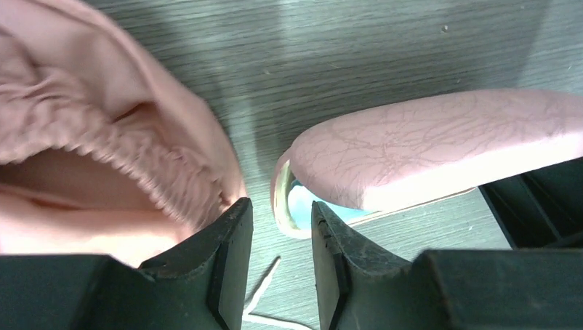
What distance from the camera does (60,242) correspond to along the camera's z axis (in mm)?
124

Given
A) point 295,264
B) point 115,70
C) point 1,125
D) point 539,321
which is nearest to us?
point 539,321

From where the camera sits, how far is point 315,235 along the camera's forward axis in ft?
0.41

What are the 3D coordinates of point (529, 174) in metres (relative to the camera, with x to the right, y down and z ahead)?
(0.126, 0.005, 0.168)

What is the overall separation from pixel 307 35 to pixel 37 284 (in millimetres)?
144

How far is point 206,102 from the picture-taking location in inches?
6.15

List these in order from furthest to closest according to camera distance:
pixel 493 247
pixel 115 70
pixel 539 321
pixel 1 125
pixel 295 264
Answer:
pixel 493 247 → pixel 295 264 → pixel 115 70 → pixel 1 125 → pixel 539 321

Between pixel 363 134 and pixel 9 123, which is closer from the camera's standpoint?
pixel 9 123

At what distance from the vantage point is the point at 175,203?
125mm

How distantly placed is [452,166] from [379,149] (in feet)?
0.09

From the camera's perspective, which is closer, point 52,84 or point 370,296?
point 370,296

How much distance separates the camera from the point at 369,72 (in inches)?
6.65

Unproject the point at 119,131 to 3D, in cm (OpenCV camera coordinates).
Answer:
(-6.5, -1.3, 11.6)

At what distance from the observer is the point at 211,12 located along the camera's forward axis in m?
0.14

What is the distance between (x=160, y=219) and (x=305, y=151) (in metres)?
0.08

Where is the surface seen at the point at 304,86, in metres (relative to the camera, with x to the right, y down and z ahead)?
(0.007, -0.041, 0.164)

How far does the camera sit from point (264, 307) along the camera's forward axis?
0.891ft

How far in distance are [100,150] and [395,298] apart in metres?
0.10

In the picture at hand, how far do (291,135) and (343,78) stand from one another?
0.137 feet

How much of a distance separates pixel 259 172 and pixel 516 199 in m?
0.14

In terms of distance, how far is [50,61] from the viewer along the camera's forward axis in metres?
0.12

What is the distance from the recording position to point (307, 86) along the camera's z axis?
0.542ft
